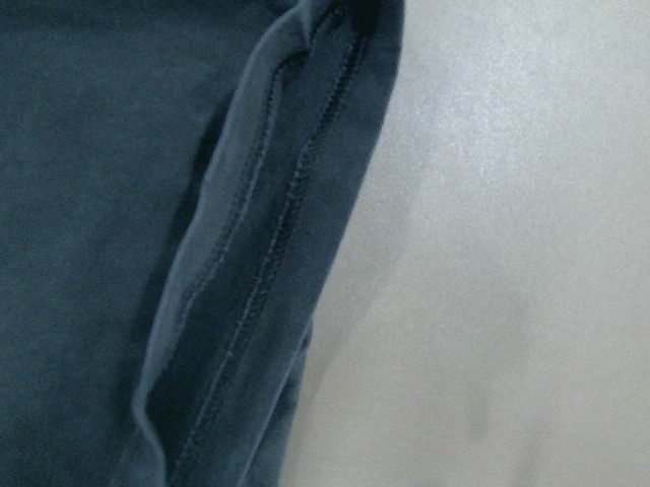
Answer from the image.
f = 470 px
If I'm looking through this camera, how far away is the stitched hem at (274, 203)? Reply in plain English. The stitched hem at (274, 203) is at a depth of 15.1 centimetres.
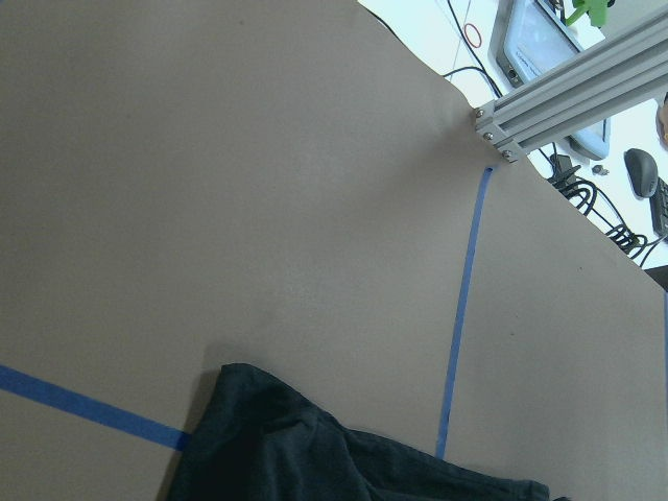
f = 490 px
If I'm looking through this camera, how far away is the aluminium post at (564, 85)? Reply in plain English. The aluminium post at (564, 85) is at a depth of 43.3 centimetres.
